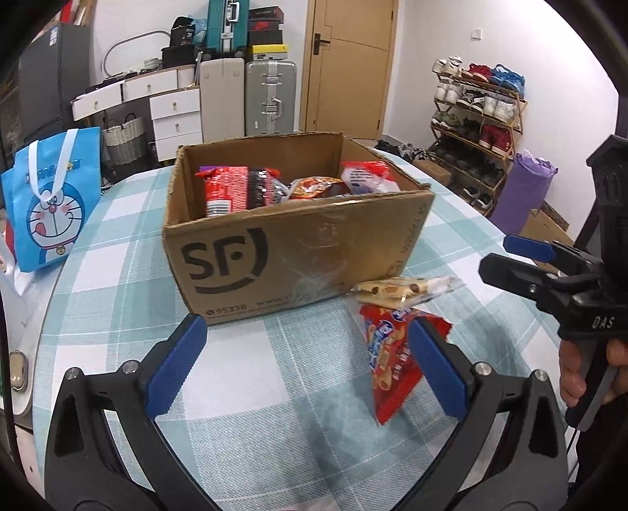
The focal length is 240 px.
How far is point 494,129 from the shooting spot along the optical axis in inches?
54.59

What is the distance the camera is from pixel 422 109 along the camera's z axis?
7.455 feet

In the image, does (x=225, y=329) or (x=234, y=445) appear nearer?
(x=234, y=445)

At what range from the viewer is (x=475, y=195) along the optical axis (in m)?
1.799

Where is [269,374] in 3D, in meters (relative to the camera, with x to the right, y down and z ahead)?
(-0.038, 0.127, 0.214)

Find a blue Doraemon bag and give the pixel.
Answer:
[51, 204]

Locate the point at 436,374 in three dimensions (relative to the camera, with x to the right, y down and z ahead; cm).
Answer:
(5.2, 5.2, 7.8)

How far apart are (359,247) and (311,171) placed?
0.204 meters

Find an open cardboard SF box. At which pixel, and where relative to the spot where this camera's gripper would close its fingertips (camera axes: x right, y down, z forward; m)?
[298,251], offset (-0.008, -0.030, 0.082)

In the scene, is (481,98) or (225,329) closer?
(225,329)

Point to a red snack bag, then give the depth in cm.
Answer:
(392, 353), 18.2 cm

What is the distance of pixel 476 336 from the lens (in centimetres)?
24.7

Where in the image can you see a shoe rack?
[475, 129]

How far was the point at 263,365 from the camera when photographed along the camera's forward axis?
0.221 m

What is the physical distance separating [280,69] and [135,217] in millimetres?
2279

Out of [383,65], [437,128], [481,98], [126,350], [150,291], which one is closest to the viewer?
[126,350]

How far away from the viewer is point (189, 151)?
0.301 meters

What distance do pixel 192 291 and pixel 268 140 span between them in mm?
244

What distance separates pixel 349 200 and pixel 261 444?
230mm

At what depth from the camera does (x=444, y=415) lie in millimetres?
173

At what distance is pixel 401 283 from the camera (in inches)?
9.18
